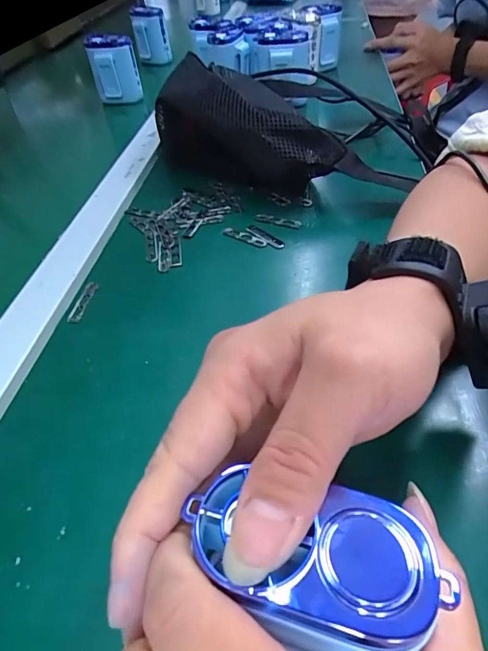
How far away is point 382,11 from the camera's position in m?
1.086

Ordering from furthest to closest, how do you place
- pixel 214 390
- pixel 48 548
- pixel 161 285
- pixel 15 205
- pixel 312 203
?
pixel 15 205 > pixel 312 203 > pixel 161 285 > pixel 48 548 > pixel 214 390

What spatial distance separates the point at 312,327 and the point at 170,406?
0.146m

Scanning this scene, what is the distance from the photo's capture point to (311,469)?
10.9 cm

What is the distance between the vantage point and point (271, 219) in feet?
1.222

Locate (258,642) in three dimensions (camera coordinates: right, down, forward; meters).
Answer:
(0.003, 0.073, 0.094)

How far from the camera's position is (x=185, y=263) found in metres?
0.341

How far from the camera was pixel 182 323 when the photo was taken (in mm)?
297

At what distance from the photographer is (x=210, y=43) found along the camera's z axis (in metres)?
0.558

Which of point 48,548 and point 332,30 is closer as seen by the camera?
point 48,548

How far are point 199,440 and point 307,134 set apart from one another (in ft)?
1.030

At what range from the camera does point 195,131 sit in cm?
40.1

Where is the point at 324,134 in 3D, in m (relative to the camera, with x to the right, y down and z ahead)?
(0.071, -0.168, 0.360)

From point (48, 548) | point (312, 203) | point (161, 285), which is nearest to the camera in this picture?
point (48, 548)

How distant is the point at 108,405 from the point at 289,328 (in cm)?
16.2

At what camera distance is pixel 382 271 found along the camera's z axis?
16.8 centimetres

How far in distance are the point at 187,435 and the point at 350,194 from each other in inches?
12.37

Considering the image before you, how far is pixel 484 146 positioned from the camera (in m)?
0.252

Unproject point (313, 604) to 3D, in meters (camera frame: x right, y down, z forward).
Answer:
(0.017, 0.069, 0.102)

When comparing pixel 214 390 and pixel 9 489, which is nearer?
pixel 214 390

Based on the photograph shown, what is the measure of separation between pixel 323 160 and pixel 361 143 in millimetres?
134

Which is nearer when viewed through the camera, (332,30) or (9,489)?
(9,489)

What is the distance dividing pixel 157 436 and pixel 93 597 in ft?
0.262
